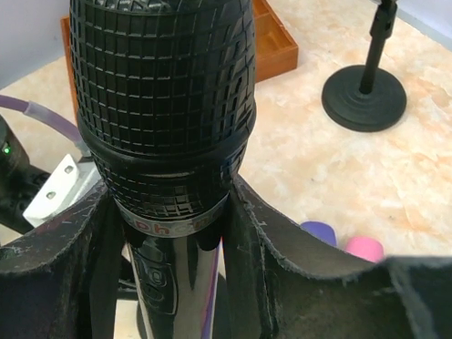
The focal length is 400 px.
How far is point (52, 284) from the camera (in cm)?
5.8
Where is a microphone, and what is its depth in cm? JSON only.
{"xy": [162, 31], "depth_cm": 7.2}
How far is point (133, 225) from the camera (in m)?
0.112
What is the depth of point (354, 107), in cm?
54.4
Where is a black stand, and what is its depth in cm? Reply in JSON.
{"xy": [364, 95], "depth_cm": 54.9}
